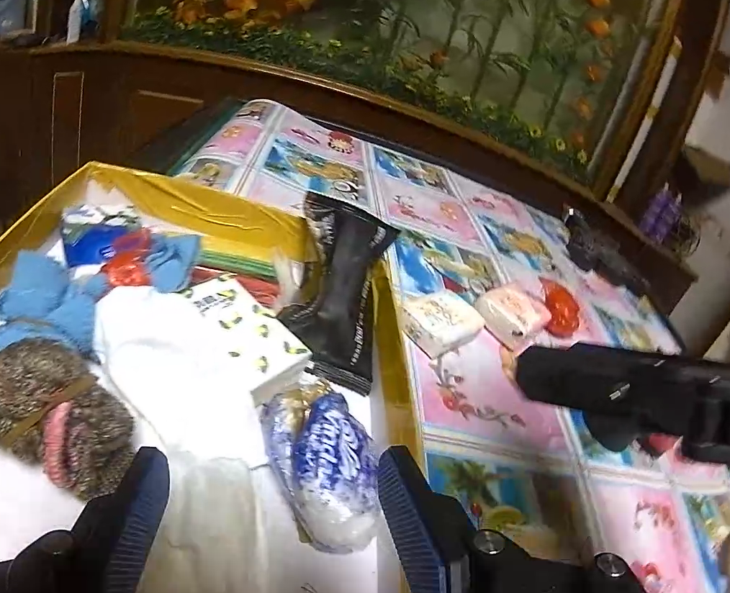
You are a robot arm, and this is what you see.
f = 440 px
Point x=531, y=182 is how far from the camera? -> 1466 millimeters
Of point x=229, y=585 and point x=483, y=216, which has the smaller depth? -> point x=229, y=585
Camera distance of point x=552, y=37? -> 1271 millimeters
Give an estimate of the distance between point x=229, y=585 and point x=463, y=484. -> 147 millimeters
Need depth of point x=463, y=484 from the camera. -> 238 millimeters
